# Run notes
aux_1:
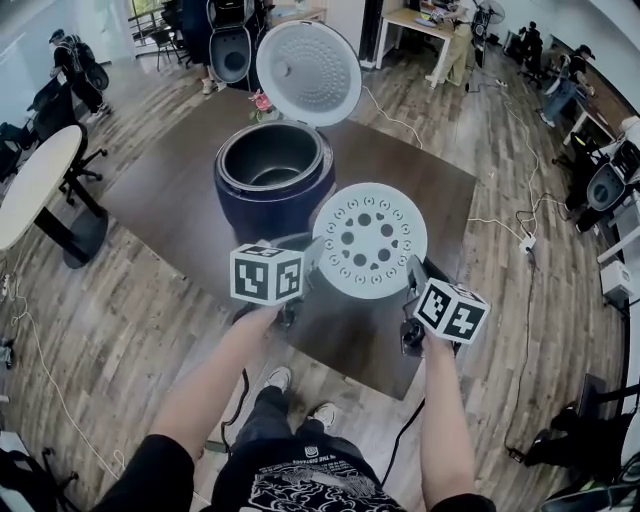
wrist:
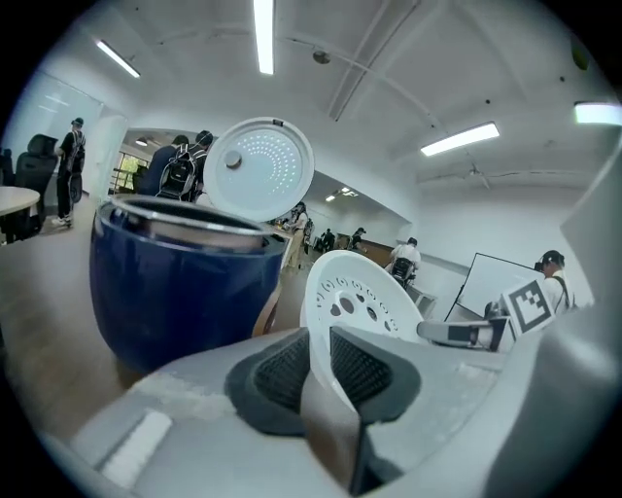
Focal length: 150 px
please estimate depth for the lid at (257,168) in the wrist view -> ~299 mm
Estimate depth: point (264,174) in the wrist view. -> ~303 mm
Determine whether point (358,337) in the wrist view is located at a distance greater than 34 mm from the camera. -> yes
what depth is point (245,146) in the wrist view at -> ~284 mm
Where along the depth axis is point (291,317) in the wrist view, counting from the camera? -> ~427 mm
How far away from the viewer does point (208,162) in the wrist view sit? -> ~267 mm
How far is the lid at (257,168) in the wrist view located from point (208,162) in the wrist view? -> ~122 mm
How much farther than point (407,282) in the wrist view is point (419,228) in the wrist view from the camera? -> ~808 mm
